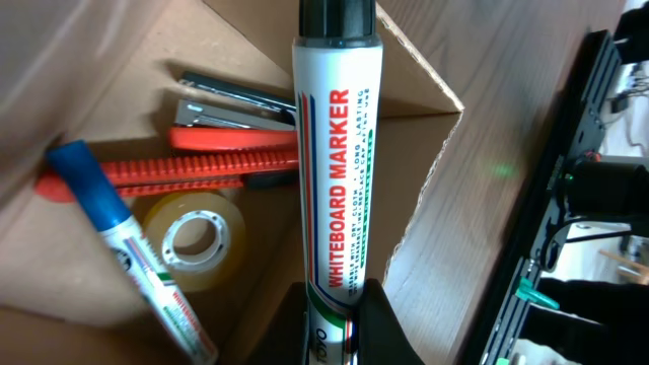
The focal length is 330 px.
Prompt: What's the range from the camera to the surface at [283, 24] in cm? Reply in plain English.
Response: Its depth is about 16.4 centimetres.

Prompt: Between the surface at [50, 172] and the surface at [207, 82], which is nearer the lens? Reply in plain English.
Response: The surface at [50, 172] is the nearer one.

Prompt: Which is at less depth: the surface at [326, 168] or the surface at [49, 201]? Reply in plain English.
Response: Should be the surface at [326, 168].

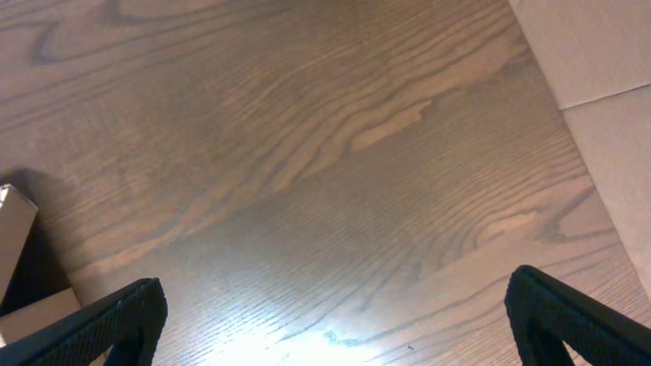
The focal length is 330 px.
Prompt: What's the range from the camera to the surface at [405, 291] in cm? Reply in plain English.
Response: Its depth is about 40.8 centimetres.

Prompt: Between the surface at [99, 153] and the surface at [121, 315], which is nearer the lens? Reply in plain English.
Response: The surface at [121, 315] is the nearer one.

